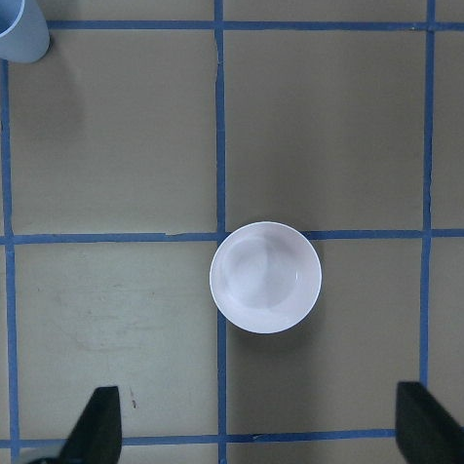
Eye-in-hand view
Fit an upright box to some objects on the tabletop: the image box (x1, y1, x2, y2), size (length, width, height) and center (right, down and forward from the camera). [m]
- white bowl: [210, 222, 322, 333]; [0.117, 0.116, 0.036]; [0.035, 0.049, 0.507] m

